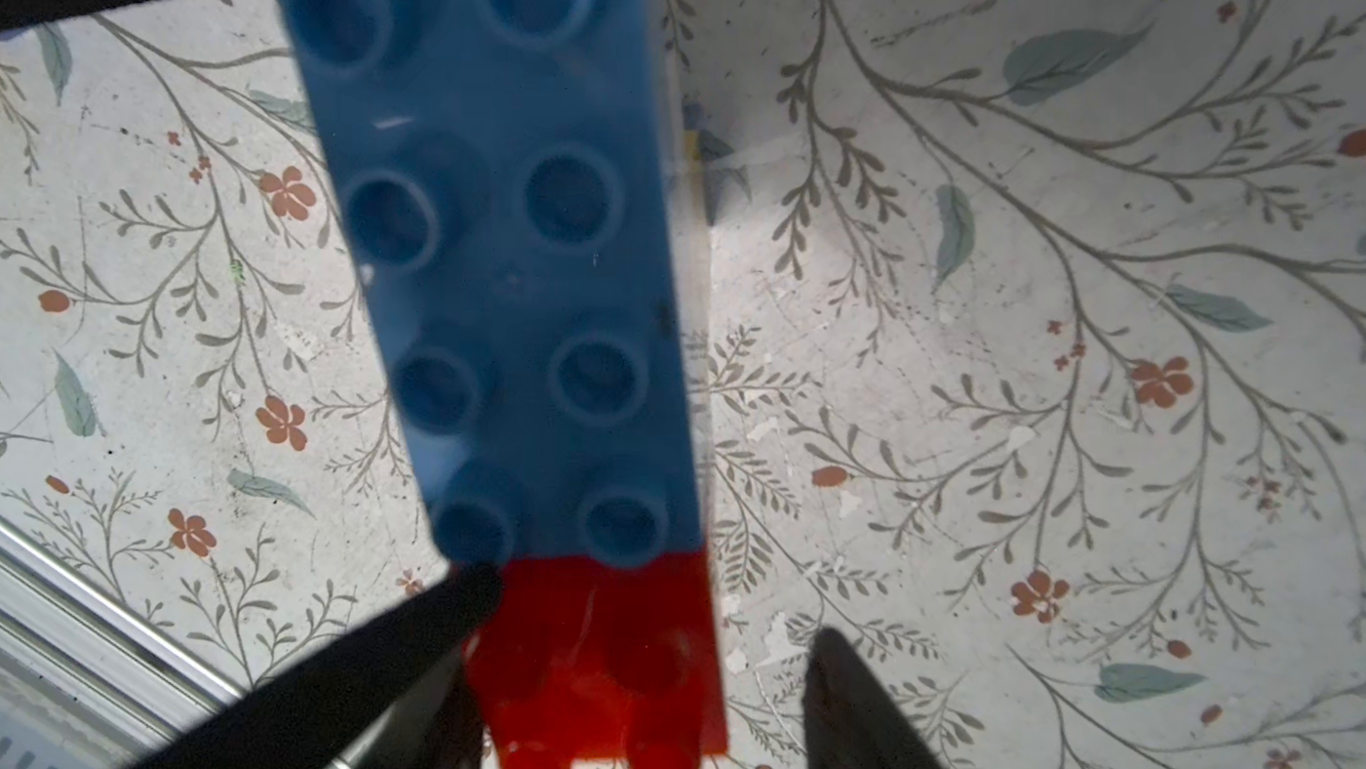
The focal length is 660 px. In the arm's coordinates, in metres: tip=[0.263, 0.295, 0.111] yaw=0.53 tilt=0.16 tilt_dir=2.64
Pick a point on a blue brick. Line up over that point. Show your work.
Blue brick: at (515, 203)
Where the gripper would land: (655, 664)
Offset right in the image: about -0.012 m
Offset up in the image: about 0.066 m
Image right, in the arm's axes = (cos(yaw), sin(yaw)) = (cos(0.53), sin(0.53)) = (0.863, 0.506)
Image up, in the arm's axes = (-sin(yaw), cos(yaw)) = (-0.506, 0.863)
Move = offset right * image right + offset up * image up = -0.012 * (0.863, 0.506) + 0.066 * (-0.506, 0.863) = (-0.044, 0.051) m
Target = tip + move = (0.263, 0.295) + (-0.044, 0.051) = (0.219, 0.346) m
Distance to move = sqrt((-0.044)^2 + 0.051^2) = 0.067 m
Already lined up (within 0.02 m)? 0.067 >= 0.02, so no
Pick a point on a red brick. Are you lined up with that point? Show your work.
Red brick: at (605, 670)
Where the gripper would land: (655, 664)
Offset right in the image: about -0.005 m
Offset up in the image: about 0.012 m
Image right, in the arm's axes = (cos(yaw), sin(yaw)) = (cos(0.53), sin(0.53)) = (0.863, 0.506)
Image up, in the arm's axes = (-sin(yaw), cos(yaw)) = (-0.506, 0.863)
Move = offset right * image right + offset up * image up = -0.005 * (0.863, 0.506) + 0.012 * (-0.506, 0.863) = (-0.010, 0.008) m
Target = tip + move = (0.263, 0.295) + (-0.010, 0.008) = (0.253, 0.303) m
Distance to move = sqrt((-0.010)^2 + 0.008^2) = 0.013 m
Lined up (within 0.02 m)? 0.013 < 0.02, so yes
